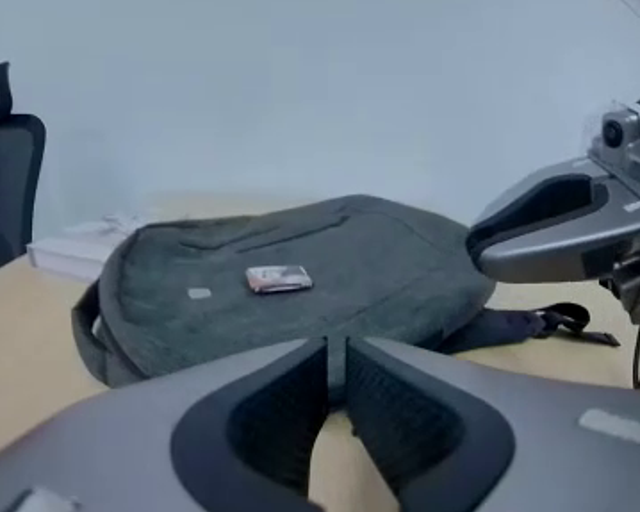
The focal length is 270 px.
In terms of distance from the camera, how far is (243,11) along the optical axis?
0.636m

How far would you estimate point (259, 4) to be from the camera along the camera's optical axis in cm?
63.0

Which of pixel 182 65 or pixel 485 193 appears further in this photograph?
pixel 485 193

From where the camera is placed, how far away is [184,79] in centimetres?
71.5

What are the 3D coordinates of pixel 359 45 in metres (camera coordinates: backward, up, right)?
(-0.708, 0.679, 0.124)

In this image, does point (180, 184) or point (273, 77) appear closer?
point (273, 77)

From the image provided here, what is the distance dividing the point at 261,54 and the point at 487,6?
0.884 metres

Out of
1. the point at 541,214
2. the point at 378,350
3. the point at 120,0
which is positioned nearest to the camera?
the point at 378,350

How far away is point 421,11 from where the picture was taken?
0.661 metres

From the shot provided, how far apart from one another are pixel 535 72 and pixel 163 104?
1449mm

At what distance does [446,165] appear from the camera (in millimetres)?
895

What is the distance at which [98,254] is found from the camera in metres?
0.308

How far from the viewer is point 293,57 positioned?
715 mm

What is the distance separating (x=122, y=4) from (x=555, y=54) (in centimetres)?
174.6

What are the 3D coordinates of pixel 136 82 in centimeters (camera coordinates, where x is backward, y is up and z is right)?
(-70.1, 56.2, -63.7)

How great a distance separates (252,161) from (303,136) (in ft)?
0.628

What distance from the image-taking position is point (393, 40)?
70.3 cm

